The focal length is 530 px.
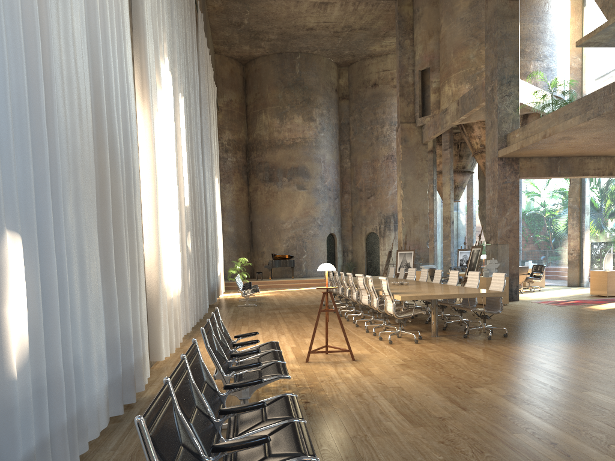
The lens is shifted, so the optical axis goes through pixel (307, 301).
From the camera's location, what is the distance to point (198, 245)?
11490 mm

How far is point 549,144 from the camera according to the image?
12.5 metres

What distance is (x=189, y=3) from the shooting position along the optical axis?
12.4 m

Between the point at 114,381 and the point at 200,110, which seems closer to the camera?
the point at 114,381

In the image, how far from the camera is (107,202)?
4311mm

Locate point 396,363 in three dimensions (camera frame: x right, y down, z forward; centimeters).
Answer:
(112, 78, 665)

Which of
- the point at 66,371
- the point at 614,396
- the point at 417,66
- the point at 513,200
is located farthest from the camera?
the point at 417,66

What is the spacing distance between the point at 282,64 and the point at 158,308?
75.0 ft

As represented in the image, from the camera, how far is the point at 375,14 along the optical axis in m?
22.4

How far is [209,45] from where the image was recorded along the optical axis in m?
22.4

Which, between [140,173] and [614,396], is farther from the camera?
[140,173]

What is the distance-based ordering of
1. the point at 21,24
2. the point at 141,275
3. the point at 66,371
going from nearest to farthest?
the point at 21,24 < the point at 66,371 < the point at 141,275

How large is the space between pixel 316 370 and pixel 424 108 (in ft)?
60.8

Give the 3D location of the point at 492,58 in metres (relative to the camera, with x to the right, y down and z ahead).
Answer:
(4.93, -6.50, 14.09)

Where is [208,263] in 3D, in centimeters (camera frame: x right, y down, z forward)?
(-289, -111, 1533)

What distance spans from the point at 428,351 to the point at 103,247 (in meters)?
4.71

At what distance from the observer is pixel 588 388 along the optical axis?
5.16 m

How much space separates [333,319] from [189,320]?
3365mm

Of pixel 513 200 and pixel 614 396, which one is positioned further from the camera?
pixel 513 200

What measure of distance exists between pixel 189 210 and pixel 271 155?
57.4 ft

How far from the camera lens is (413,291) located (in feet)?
28.2

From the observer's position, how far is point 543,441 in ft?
12.4

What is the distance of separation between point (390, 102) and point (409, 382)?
24330 millimetres
